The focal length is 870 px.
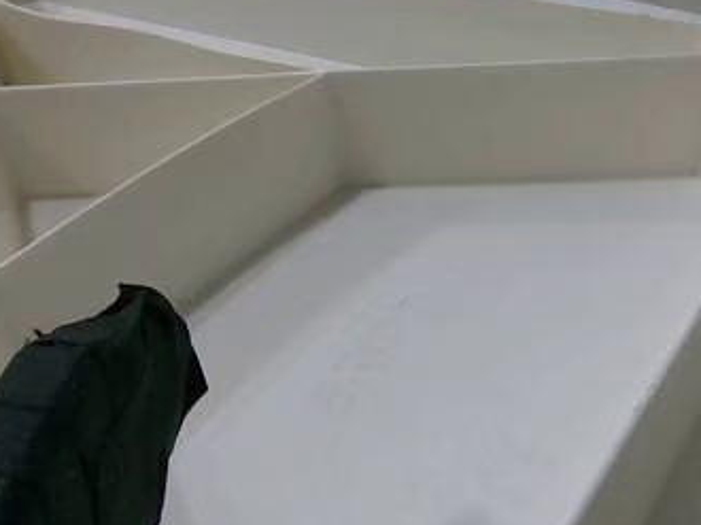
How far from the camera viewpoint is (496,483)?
159 millimetres

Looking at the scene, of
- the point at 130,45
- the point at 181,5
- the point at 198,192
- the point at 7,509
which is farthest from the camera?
the point at 181,5

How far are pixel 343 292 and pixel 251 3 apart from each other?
0.17 m

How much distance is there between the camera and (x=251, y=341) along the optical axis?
0.637ft

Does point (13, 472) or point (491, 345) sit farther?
point (491, 345)

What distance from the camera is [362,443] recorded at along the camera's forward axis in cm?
16.9

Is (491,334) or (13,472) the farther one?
(491,334)

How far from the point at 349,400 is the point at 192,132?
101mm

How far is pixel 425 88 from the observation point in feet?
0.77

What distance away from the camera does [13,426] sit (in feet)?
0.23

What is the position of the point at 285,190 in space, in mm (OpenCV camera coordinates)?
(-17, -19, 230)

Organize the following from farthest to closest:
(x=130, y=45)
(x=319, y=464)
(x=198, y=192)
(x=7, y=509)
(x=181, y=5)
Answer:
(x=181, y=5)
(x=130, y=45)
(x=198, y=192)
(x=319, y=464)
(x=7, y=509)

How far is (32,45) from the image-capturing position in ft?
1.00

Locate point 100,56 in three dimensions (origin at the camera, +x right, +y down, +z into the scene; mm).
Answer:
(-83, -69, 291)

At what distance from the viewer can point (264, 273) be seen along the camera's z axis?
0.21m

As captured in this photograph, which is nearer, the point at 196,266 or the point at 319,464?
the point at 319,464

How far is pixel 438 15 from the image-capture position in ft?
0.92

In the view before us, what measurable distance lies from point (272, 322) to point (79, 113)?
9.0 cm

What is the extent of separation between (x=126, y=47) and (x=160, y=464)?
0.22 metres

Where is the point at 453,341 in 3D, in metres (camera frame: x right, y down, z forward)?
(0.023, 0.017, 0.191)

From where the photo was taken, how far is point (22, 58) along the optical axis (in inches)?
12.20

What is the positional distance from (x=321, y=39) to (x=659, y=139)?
0.13 meters

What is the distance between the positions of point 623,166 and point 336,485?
0.13m
